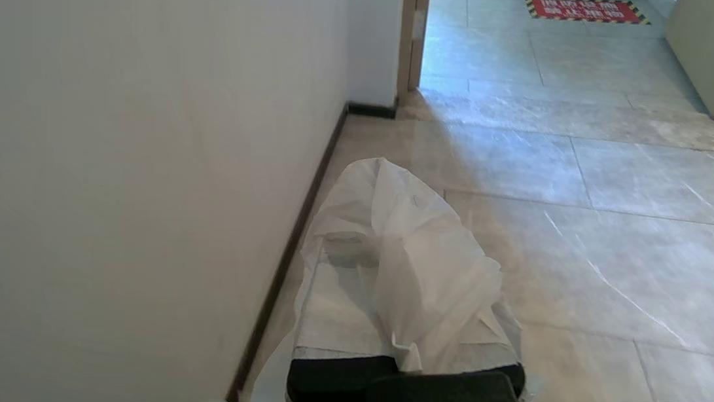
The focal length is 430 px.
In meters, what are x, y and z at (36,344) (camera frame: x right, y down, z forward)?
(-0.263, 0.117, 0.336)

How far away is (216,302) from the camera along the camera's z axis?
672 millimetres

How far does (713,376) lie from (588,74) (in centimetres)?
133.9

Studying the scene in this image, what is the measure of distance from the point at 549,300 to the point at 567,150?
2.061ft

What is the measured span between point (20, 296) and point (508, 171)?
124.5cm

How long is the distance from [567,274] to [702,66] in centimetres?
126.3

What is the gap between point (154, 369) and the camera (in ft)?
1.688

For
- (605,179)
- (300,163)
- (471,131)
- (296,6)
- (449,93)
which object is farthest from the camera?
(449,93)

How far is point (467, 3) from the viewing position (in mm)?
2536

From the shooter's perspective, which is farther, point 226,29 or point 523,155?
point 523,155

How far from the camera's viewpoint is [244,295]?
78.7 centimetres

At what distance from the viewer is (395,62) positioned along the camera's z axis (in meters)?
1.429

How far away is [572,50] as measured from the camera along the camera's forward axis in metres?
2.026

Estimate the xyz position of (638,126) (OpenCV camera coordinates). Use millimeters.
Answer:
(978, -262, 1530)

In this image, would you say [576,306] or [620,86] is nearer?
[576,306]

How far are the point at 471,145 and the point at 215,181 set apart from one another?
3.327ft

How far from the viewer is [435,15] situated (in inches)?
93.57

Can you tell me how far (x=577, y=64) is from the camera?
190.0 cm

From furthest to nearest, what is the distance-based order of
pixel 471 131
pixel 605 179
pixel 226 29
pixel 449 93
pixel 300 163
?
pixel 449 93
pixel 471 131
pixel 605 179
pixel 300 163
pixel 226 29

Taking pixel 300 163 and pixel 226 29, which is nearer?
pixel 226 29

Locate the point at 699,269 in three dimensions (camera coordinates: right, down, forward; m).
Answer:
(0.809, 0.162, 1.052)

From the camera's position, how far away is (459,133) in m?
1.481

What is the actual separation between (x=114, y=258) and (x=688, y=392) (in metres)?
1.000
